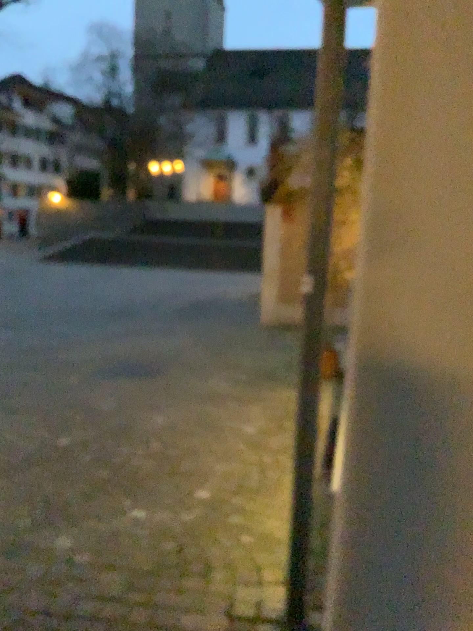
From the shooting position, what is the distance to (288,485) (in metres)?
3.06

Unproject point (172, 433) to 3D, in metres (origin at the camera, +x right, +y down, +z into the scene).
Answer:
(-0.46, 0.92, 4.00)

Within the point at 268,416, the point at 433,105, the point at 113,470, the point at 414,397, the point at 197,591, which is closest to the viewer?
the point at 433,105

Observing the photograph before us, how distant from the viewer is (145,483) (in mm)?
3168

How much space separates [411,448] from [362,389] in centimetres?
10

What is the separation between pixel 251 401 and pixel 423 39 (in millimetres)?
4228

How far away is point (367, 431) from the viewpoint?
2.48 ft

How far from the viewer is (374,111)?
2.30 ft

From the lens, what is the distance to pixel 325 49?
1301 millimetres

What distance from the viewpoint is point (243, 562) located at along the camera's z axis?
232 cm

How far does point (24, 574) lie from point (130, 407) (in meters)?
2.36

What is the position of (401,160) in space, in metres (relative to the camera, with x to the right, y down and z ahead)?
(0.21, -0.19, 0.68)

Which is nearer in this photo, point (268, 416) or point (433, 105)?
point (433, 105)

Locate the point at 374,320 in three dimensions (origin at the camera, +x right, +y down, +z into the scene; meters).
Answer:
(0.19, 0.02, 0.73)

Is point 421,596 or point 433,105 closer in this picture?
point 433,105

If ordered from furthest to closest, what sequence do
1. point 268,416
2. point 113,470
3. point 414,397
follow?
point 268,416 → point 113,470 → point 414,397

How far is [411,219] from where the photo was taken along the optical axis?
2.24 ft

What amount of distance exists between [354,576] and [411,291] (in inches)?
16.2

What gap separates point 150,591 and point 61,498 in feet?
3.41

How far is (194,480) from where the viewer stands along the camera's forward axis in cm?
318

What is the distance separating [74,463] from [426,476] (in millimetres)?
3126

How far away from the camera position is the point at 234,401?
4.74 meters

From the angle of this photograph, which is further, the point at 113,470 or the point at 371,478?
the point at 113,470
